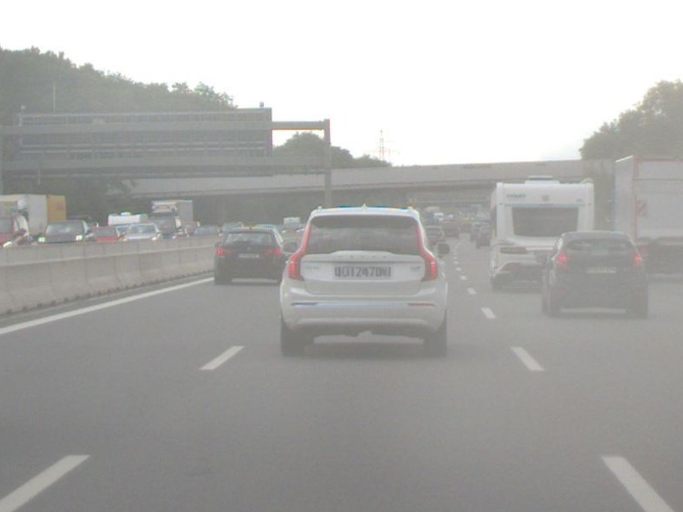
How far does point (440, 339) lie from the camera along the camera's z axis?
32.5 metres

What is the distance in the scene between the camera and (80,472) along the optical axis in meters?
18.2

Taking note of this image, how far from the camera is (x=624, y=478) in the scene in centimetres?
1784

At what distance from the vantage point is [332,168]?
32.2 meters

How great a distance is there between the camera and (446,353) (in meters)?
32.3

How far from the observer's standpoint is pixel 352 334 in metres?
32.9

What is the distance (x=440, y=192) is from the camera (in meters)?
32.5

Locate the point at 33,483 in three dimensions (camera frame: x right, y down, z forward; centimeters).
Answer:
(-180, 132, 1727)

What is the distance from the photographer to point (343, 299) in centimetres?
3227

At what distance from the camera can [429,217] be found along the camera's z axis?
32350 millimetres
